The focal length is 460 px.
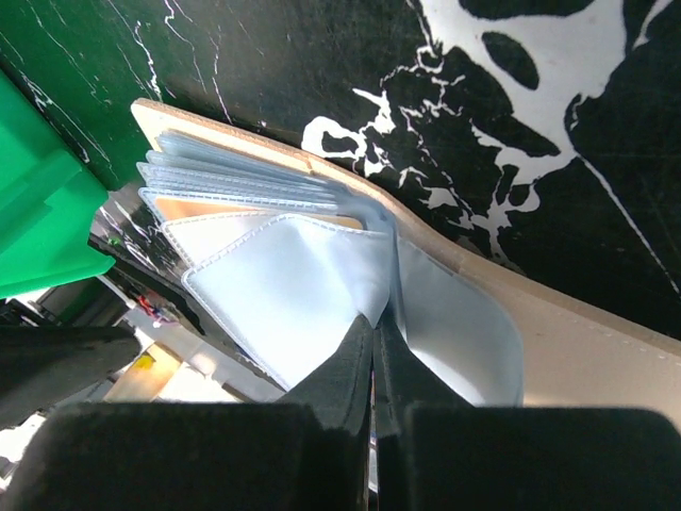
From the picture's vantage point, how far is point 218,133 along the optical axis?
11.8 centimetres

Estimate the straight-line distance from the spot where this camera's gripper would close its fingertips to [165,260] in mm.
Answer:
189

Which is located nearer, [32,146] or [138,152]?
[138,152]

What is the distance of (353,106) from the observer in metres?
0.09

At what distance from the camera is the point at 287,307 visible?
6.26 inches

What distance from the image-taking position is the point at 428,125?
0.08 metres

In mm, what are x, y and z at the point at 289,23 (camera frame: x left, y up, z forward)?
(9, 41, 82)

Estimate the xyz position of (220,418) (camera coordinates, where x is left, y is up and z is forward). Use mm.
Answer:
(8, -12, 33)

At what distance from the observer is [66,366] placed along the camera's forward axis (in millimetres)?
148

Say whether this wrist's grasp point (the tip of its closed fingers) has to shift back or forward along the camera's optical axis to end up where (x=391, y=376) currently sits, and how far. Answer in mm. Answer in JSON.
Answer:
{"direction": "back", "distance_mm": 60}

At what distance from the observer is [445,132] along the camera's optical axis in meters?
0.08

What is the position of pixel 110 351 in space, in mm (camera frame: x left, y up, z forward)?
(75, -32, 156)

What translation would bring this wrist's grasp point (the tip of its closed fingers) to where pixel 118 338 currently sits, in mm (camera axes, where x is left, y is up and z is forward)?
(85, -7, 11)

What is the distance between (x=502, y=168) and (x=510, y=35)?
0.02 meters

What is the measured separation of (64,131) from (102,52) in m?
0.10

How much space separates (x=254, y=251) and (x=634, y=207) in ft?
0.33

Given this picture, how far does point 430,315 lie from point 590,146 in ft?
0.19

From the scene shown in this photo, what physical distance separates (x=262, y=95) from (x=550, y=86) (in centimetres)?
6.3

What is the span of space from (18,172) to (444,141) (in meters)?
0.20

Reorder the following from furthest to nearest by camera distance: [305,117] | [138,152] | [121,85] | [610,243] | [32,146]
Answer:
[32,146], [138,152], [121,85], [305,117], [610,243]

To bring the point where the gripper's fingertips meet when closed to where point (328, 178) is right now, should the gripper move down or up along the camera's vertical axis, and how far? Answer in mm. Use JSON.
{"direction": "up", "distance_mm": 39}

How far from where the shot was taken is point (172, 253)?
27.4 cm

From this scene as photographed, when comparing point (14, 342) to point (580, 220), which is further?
point (14, 342)

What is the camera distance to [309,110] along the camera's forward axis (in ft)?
0.32

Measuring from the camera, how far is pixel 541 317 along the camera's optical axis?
8.5cm

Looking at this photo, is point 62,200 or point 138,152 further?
point 62,200

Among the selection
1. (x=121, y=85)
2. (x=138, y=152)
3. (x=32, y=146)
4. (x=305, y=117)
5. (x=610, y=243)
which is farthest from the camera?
(x=32, y=146)
